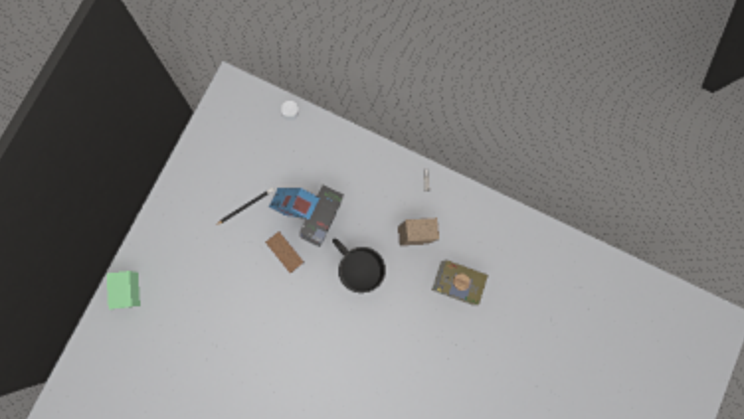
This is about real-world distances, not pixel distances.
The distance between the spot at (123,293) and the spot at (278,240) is 29.7 centimeters.
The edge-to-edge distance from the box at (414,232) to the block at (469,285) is 4.0 centimeters.
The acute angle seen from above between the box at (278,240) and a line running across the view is 50 degrees.
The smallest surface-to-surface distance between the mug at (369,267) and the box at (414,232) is 4.9 centimeters.
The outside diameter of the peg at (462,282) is 2.9 centimeters.
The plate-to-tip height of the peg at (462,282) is 0.8 centimeters.
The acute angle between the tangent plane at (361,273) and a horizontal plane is 0 degrees.
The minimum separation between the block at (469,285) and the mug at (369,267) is 10.0 centimeters.
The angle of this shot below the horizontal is 80 degrees.
